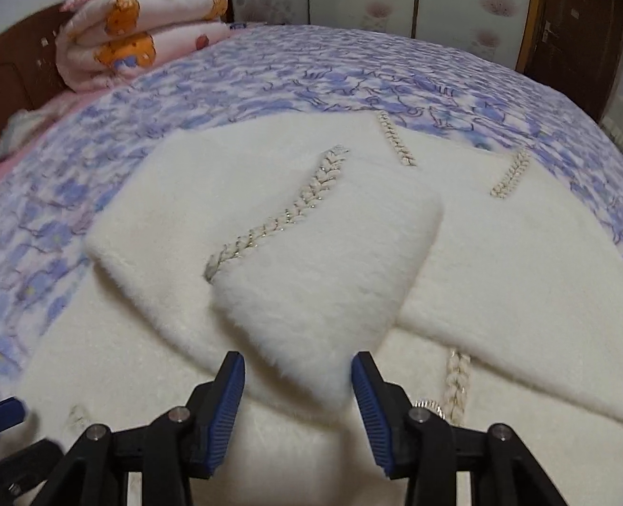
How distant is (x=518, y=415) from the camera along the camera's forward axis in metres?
0.126

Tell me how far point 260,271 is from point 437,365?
4.42 inches

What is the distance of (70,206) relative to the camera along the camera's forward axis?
0.872 ft

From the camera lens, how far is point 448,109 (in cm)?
39.5

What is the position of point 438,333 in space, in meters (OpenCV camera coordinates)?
(0.077, 0.047, 0.160)

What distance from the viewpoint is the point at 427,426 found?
6.4 centimetres

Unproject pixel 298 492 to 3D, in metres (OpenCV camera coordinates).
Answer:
(-0.005, 0.115, 0.106)

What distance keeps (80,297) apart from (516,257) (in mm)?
356

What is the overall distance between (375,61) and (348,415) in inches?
29.28

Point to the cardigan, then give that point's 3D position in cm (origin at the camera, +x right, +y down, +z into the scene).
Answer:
(511, 279), at (15.4, 1.6, 18.5)

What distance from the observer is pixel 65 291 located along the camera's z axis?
188 millimetres

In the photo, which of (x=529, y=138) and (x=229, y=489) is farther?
(x=529, y=138)

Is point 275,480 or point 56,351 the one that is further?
point 56,351

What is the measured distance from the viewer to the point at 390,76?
48.3 cm

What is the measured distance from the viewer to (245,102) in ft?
1.312

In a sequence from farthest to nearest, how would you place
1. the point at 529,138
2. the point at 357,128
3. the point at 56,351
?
1. the point at 529,138
2. the point at 357,128
3. the point at 56,351

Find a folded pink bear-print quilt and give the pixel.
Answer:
[140, 46]

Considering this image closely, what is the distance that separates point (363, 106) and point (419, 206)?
0.276 meters

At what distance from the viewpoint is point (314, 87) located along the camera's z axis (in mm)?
439
